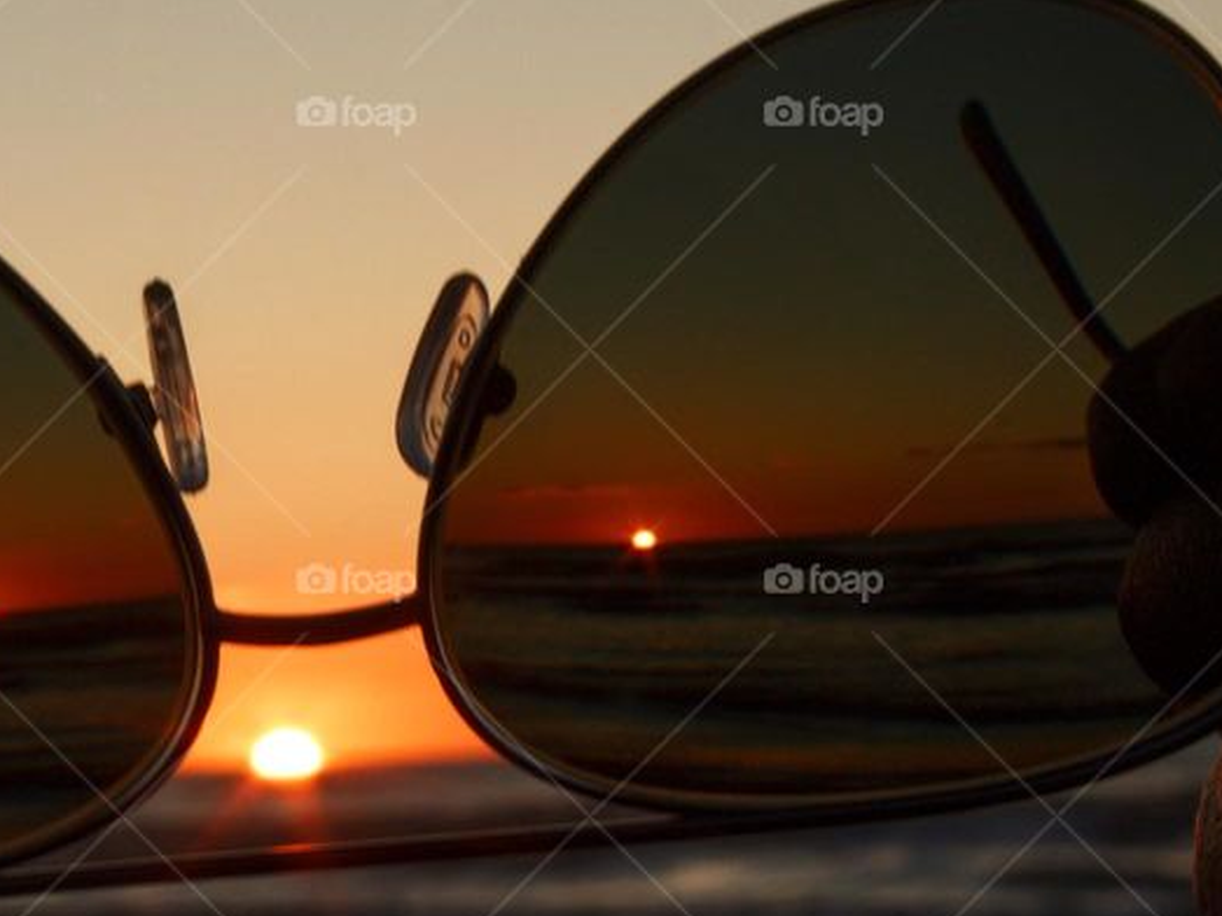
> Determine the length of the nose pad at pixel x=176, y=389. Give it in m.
0.015 metres.
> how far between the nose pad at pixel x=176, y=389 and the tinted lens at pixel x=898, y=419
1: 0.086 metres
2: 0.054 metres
2
